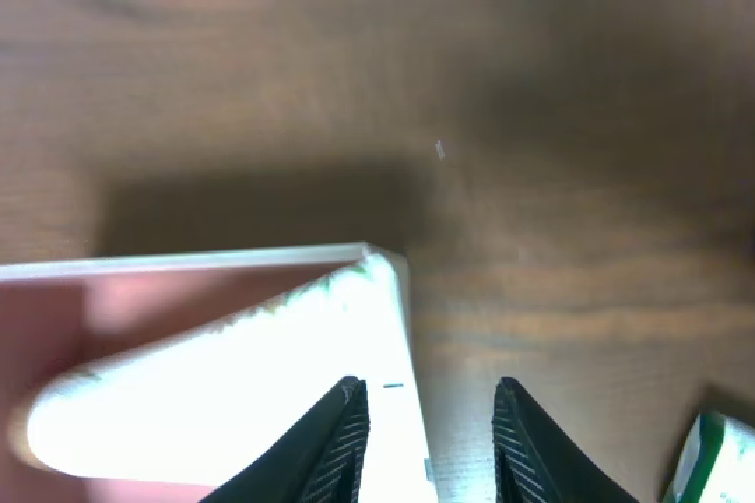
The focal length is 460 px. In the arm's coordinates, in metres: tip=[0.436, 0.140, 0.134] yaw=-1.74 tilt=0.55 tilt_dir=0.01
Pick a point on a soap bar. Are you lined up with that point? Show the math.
Soap bar: at (738, 468)
Going straight down, the gripper lands at: (455, 345)
Offset right in the image ~ 0.124 m
Offset up in the image ~ -0.049 m
Image right, in the arm's axes = (cos(yaw), sin(yaw)) = (cos(-1.74), sin(-1.74)) = (-0.168, -0.986)
Image up, in the arm's axes = (-sin(yaw), cos(yaw)) = (0.986, -0.168)
Move = offset right * image right + offset up * image up = 0.124 * (-0.168, -0.986) + (-0.049) * (0.986, -0.168) = (-0.069, -0.114) m
Target = tip + move = (0.436, 0.140) + (-0.069, -0.114) = (0.367, 0.026) m
Length of the move = sqrt((-0.069)**2 + (-0.114)**2) = 0.133 m
Lined up (within 0.02 m)? 0.133 >= 0.02, so no
